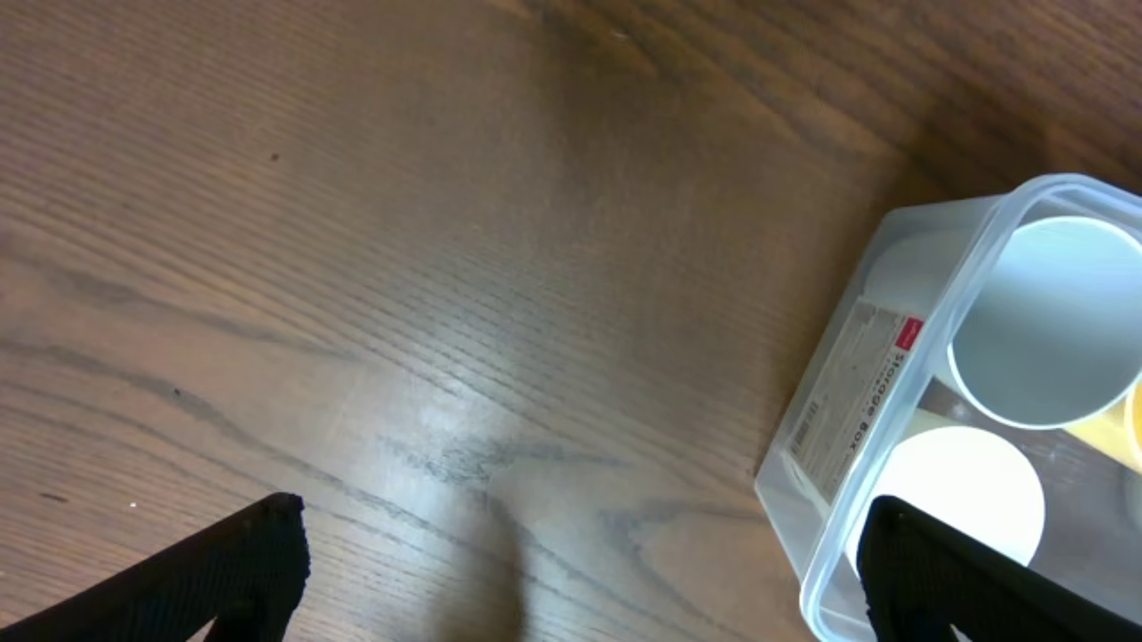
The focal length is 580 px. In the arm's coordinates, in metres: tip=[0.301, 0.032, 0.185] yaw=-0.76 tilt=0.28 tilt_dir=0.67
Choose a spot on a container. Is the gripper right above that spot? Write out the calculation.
Container: pixel (937, 243)
Where the gripper would land: (557, 321)
Gap right in the image ~ 0.147 m
Gap up in the image ~ 0.043 m
Image right, in the arm's axes = (cos(yaw), sin(yaw)) = (cos(-0.76), sin(-0.76)) = (0.725, -0.689)
Image up, in the arm's axes = (-sin(yaw), cos(yaw)) = (0.689, 0.725)
Move = gap right * image right + gap up * image up = 0.147 * (0.725, -0.689) + 0.043 * (0.689, 0.725) = (0.136, -0.070) m
Goal = tip + move = (0.301, 0.032) + (0.136, -0.070) = (0.437, -0.038) m
Length of the move = sqrt(0.136**2 + (-0.070)**2) = 0.153 m
Lined up (within 0.02 m)? 0.153 >= 0.02, so no
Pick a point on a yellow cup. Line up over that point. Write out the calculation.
Yellow cup: pixel (1112, 430)
Where the gripper would land: (557, 321)
Gap right in the image ~ 0.210 m
Gap up in the image ~ -0.027 m
Image right, in the arm's axes = (cos(yaw), sin(yaw)) = (cos(-0.76), sin(-0.76)) = (0.725, -0.689)
Image up, in the arm's axes = (-sin(yaw), cos(yaw)) = (0.689, 0.725)
Move = gap right * image right + gap up * image up = 0.210 * (0.725, -0.689) + (-0.027) * (0.689, 0.725) = (0.134, -0.164) m
Goal = tip + move = (0.301, 0.032) + (0.134, -0.164) = (0.435, -0.132) m
Length of the move = sqrt(0.134**2 + (-0.164)**2) = 0.212 m
Already lined up (within 0.02 m)? 0.212 >= 0.02, so no
